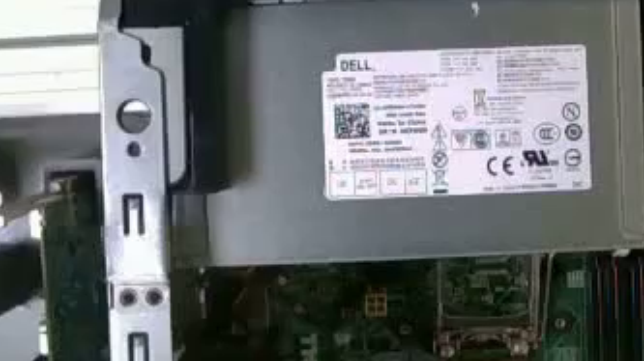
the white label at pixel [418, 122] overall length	7.7 centimeters
